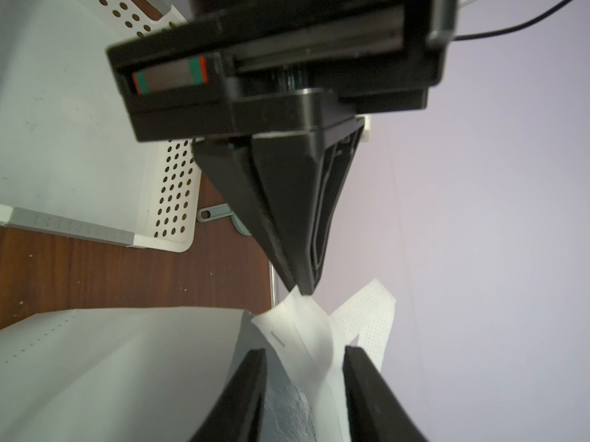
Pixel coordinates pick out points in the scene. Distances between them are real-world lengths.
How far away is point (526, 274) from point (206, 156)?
1.638ft

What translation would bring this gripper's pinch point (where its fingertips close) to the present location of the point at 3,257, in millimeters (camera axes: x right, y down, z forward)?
(-269, -20, 131)

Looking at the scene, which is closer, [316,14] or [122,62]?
[316,14]

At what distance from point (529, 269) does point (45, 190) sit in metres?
0.645

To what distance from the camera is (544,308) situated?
368mm

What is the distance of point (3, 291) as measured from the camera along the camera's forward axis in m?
0.223

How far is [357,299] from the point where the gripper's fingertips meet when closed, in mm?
61

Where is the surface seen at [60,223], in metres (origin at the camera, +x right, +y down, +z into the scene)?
(-0.191, 0.001, 0.200)

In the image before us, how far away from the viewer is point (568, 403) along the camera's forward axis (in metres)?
0.341

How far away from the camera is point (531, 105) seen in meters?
0.418

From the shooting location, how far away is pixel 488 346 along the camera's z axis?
0.391 meters

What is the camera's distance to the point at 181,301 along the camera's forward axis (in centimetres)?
38.5

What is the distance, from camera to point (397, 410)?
0.064 meters

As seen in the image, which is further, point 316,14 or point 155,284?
point 155,284

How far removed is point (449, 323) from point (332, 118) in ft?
1.527

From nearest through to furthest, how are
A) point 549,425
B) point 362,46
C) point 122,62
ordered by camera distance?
point 362,46
point 122,62
point 549,425

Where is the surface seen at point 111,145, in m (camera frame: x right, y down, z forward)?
(-0.244, -0.094, 0.327)

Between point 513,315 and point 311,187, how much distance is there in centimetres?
47.2

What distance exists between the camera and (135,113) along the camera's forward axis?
0.089 metres

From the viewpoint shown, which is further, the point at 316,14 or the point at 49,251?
the point at 49,251

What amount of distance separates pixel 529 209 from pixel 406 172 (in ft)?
0.639

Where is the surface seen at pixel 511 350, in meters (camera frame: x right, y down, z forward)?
(0.330, 0.184, 0.377)

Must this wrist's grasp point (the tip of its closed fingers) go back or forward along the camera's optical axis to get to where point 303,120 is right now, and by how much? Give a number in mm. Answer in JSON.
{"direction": "back", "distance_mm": 28}

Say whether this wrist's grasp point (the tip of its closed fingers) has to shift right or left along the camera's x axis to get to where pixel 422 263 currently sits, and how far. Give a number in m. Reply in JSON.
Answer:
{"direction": "right", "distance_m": 0.232}

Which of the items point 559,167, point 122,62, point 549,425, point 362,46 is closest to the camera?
point 362,46

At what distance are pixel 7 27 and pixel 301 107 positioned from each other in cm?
39.2

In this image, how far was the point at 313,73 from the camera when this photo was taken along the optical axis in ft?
0.242
